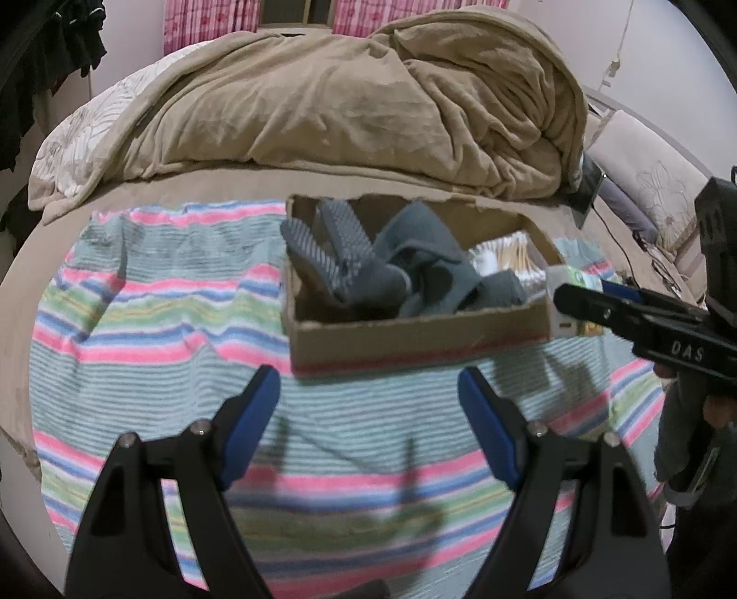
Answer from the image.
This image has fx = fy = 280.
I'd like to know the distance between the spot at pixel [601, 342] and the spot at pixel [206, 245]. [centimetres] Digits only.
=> 45.1
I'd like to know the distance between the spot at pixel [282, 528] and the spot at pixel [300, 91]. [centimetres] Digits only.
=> 49.2
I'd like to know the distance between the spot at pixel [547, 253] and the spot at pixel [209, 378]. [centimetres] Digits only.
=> 31.5
